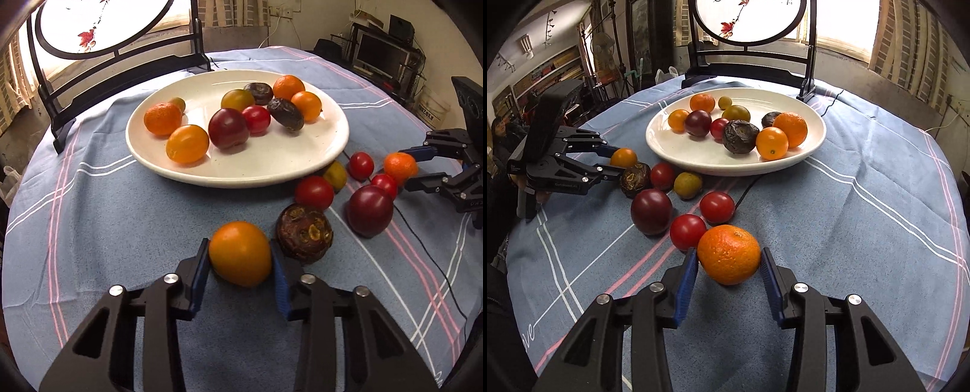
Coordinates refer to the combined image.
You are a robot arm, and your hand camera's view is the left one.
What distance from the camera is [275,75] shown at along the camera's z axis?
25.1 centimetres

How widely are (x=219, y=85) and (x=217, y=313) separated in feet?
0.986

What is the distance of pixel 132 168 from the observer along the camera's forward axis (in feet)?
0.571

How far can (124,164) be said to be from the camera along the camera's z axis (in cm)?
18.0

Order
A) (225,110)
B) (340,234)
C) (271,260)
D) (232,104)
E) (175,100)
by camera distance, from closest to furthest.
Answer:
(271,260) < (340,234) < (225,110) < (232,104) < (175,100)

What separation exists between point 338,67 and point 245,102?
1.585ft

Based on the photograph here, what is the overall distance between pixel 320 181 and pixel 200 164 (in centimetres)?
10.2

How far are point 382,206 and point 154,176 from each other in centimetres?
19.8

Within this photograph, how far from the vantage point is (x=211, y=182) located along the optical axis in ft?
0.385

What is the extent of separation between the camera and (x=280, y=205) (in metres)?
0.146

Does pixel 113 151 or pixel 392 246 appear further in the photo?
pixel 113 151

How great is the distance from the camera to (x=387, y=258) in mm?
112

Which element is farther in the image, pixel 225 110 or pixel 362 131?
pixel 362 131

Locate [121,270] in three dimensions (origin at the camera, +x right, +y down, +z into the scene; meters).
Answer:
(-0.087, 0.054, 0.111)

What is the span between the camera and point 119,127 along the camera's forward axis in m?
0.228

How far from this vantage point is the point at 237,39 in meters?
0.807

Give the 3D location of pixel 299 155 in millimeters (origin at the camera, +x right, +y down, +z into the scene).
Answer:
(59, -42, 171)
